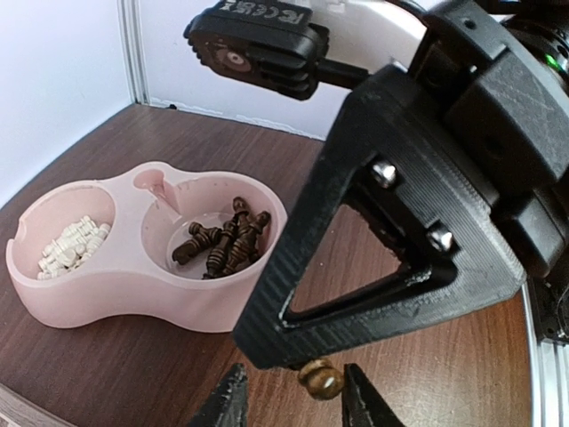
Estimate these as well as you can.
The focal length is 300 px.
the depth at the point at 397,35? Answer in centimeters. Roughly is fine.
About 8 cm.
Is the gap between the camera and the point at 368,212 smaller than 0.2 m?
yes
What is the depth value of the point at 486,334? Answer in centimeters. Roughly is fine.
I'd estimate 25 cm.
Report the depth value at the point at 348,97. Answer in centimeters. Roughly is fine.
Approximately 7 cm.
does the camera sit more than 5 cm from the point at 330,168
yes
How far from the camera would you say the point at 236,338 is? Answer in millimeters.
It's roughly 82 mm from the lens.
